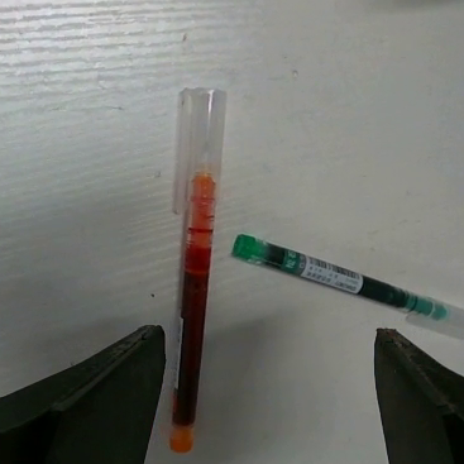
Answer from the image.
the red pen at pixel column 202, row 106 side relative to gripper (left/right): Left
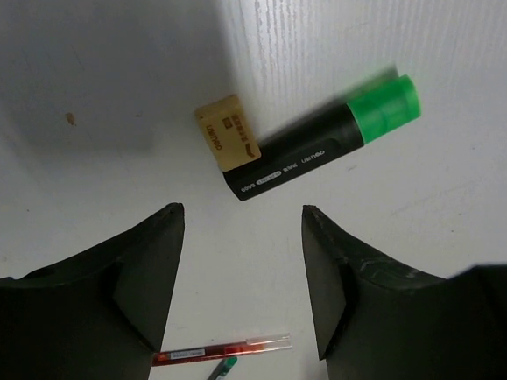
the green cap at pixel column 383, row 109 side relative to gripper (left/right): Right
